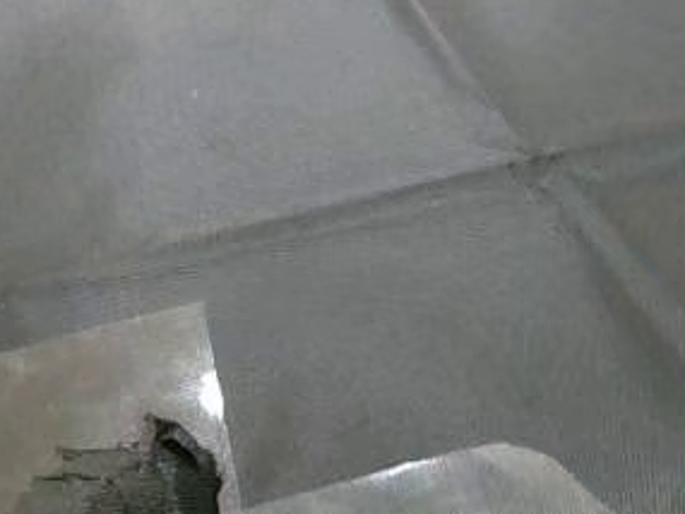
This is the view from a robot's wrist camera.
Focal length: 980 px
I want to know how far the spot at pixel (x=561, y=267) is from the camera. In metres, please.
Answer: It's roughly 0.215 metres from the lens.
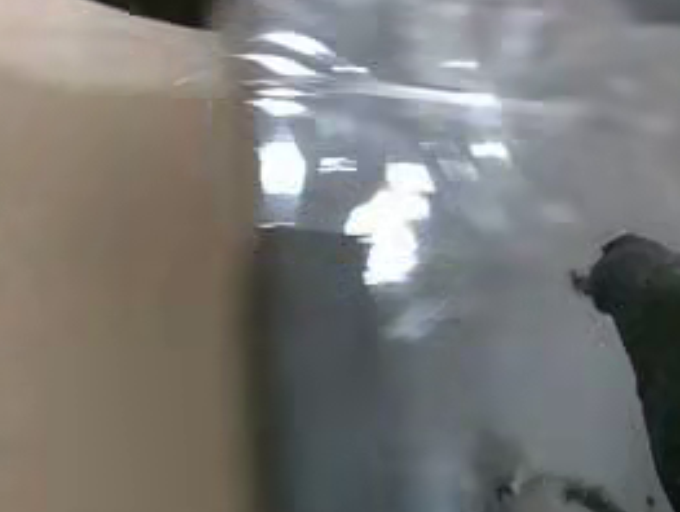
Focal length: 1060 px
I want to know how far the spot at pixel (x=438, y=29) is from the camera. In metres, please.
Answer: It's roughly 0.202 metres from the lens.
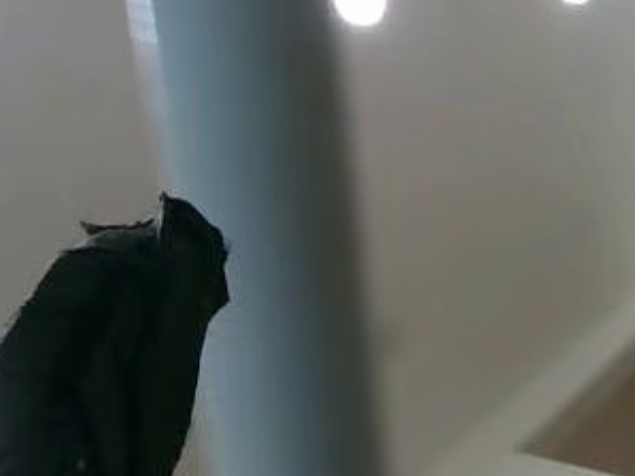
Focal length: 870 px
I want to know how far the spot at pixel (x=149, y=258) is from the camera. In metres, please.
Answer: It's roughly 0.084 metres from the lens.
